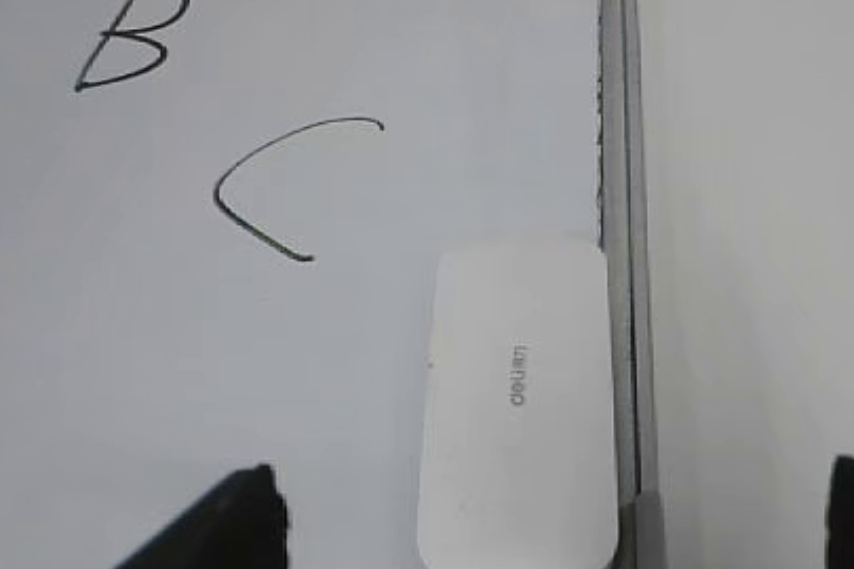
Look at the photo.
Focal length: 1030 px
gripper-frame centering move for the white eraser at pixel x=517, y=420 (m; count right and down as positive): (-0.008, 0.097)
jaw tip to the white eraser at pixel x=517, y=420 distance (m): 0.216
